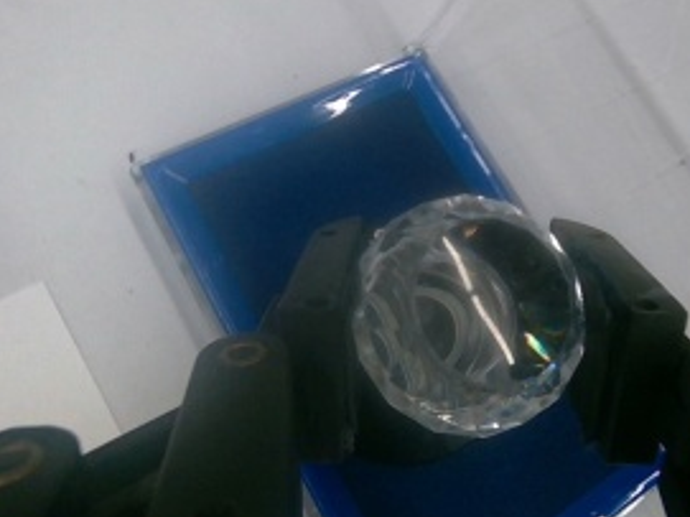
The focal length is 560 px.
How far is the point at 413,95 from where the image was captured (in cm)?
15.5

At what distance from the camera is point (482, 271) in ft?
0.283

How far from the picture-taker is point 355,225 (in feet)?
0.344

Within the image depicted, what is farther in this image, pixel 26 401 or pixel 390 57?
pixel 390 57

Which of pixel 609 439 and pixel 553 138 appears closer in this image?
pixel 609 439

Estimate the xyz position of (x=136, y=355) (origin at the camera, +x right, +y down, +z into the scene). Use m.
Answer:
(-0.052, 0.024, 0.146)

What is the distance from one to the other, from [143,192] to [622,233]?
0.463 ft

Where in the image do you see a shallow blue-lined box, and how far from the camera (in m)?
(255, 217), 0.143 m

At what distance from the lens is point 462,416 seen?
0.080m

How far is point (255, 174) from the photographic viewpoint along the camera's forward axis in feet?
0.479

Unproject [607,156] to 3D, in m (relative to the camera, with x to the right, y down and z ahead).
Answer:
(0.086, -0.034, 0.173)

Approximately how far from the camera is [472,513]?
5.04 inches

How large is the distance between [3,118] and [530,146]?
0.151 metres

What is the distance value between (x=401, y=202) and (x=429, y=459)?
65 mm

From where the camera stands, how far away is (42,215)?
0.505 feet

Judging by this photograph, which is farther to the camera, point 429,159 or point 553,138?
point 553,138

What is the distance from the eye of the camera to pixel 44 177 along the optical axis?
156 millimetres

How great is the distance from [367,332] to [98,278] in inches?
3.66

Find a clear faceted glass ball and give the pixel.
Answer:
(467, 311)
